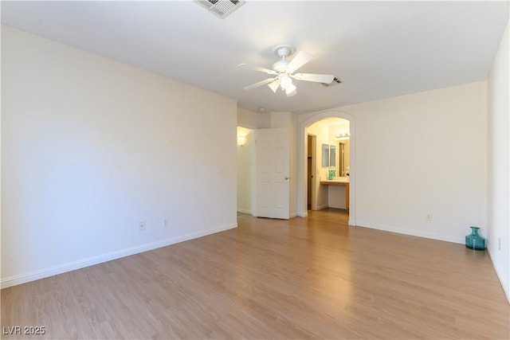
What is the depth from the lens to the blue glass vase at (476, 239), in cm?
341.4
